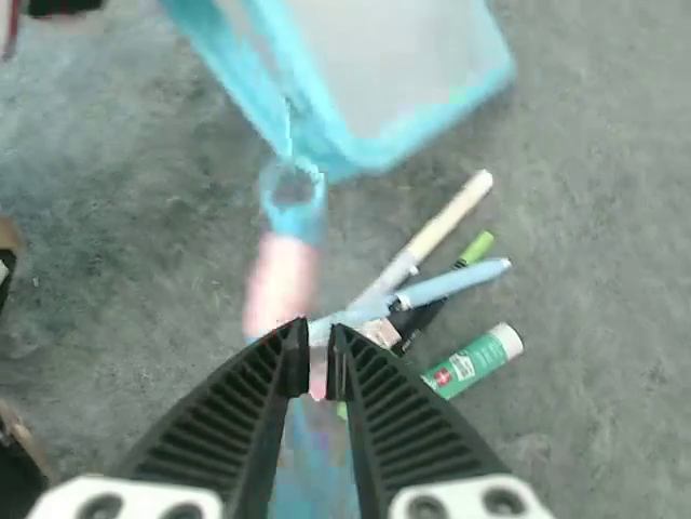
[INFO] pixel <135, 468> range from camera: 8 cm
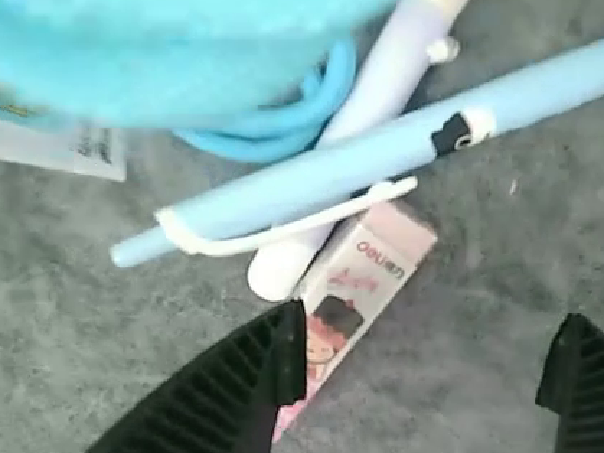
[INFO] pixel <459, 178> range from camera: 15 cm
